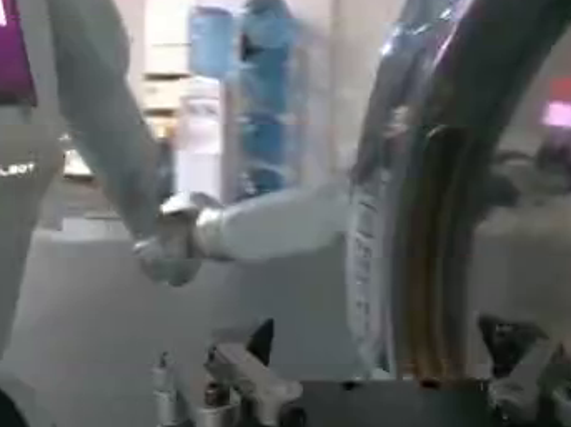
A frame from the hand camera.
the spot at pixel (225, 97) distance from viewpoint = 335 centimetres
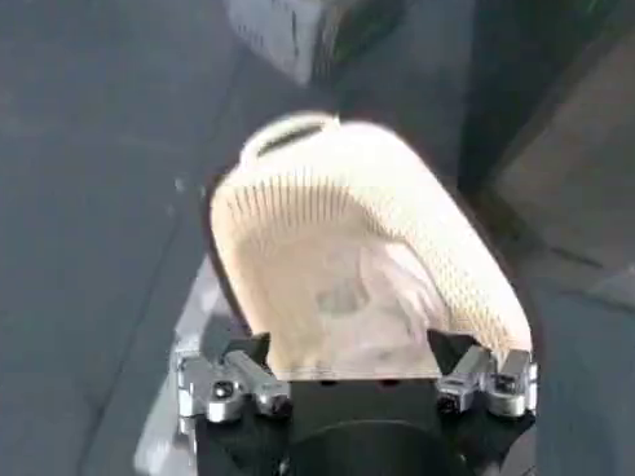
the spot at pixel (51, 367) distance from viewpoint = 61 centimetres
